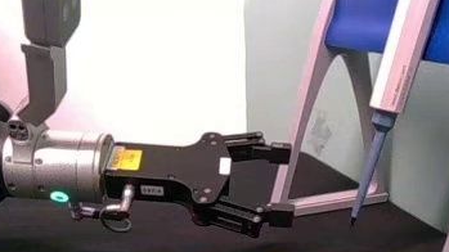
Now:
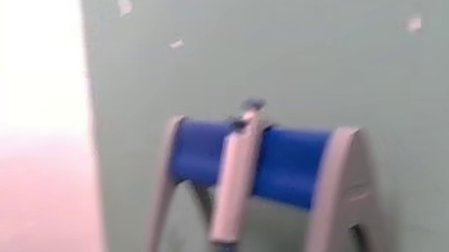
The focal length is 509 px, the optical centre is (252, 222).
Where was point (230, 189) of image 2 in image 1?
[402, 47]
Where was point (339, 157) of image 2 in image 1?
out of view
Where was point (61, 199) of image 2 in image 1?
[208, 85]
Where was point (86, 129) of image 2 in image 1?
[237, 11]
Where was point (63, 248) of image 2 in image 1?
hidden
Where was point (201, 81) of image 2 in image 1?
out of view
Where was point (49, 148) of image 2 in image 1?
[200, 30]
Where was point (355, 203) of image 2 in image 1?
out of view
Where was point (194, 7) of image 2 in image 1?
out of view
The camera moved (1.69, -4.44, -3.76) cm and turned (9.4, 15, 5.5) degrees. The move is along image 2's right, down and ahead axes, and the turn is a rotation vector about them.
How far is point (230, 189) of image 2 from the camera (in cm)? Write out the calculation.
Same point in image 1: (402, 47)
Lens distortion: small
With the camera's turn undone = (402, 47) rotated by (-9.4, -15, -5.5) degrees = (249, 135)
Disparity in y = 135 - 189 = -54 px
Pixels from centre = 135 - 222 = -87 px
Depth = (focal length * move down - pixels from centre * move ahead) / disparity = (509 * (-4.44) - (-87) * (-3.76)) / (-54) = (-2259.96 - 327.12) / (-54) = -2587.08 / (-54) = 47.9 cm
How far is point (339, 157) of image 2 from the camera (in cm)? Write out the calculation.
Same point in image 1: out of view, so can't triangulate
Depth by eye: about 40.2 cm
